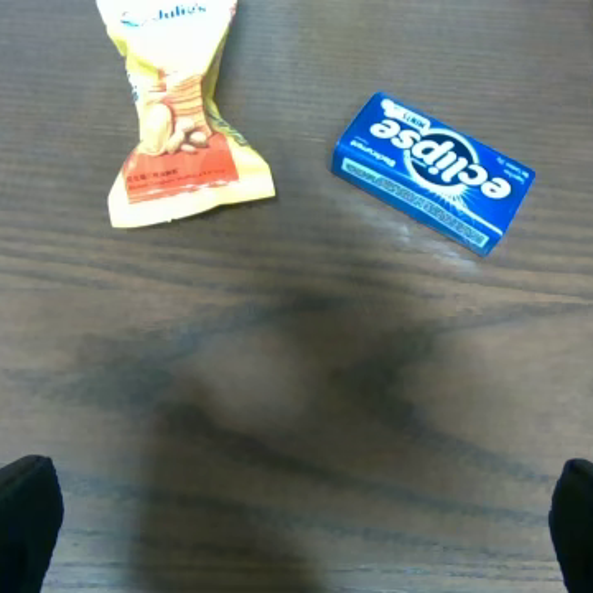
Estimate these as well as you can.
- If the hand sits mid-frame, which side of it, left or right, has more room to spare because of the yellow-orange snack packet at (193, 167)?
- right
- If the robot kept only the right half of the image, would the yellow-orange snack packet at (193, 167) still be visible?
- no
